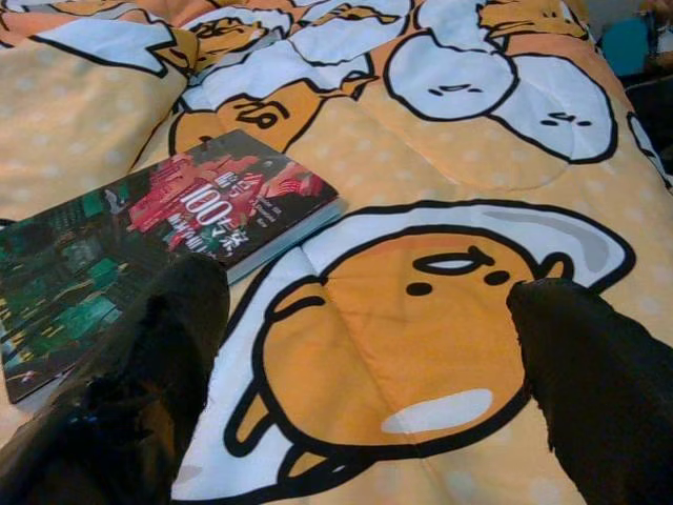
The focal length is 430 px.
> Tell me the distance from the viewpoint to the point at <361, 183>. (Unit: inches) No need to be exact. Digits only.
11
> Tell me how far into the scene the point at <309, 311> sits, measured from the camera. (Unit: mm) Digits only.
220
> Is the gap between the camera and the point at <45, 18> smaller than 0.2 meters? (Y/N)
N
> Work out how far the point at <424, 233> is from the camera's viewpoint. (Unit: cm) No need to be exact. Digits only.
24
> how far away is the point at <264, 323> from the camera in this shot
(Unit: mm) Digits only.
218
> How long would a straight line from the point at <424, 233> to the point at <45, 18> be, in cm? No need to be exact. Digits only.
49
